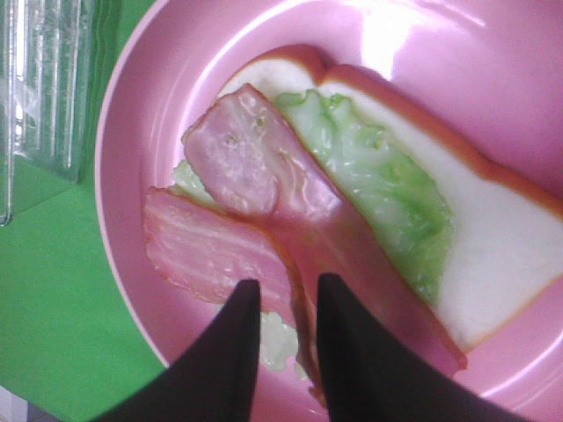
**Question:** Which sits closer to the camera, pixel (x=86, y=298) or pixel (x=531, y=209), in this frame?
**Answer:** Pixel (x=531, y=209) is in front.

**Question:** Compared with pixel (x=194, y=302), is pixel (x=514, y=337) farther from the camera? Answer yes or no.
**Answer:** no

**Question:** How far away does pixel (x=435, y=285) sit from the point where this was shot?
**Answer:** The camera is 14.9 cm from pixel (x=435, y=285).

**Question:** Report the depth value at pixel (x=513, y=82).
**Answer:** 14.0 cm, roughly.

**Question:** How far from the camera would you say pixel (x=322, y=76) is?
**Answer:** The depth is 15.1 cm.

